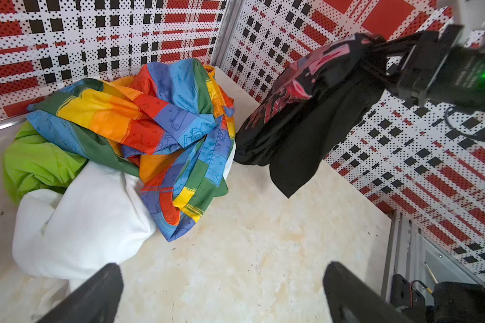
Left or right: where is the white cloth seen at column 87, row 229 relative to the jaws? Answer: left
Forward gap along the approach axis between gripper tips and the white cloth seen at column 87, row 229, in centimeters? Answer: 14.8 centimeters
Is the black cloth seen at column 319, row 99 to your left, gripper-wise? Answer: no
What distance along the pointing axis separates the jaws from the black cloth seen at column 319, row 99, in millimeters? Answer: 283 millimeters
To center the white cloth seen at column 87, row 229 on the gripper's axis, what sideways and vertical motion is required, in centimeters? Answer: left 17.5 centimeters, down 11.9 centimeters
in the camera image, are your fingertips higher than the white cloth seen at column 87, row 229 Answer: no
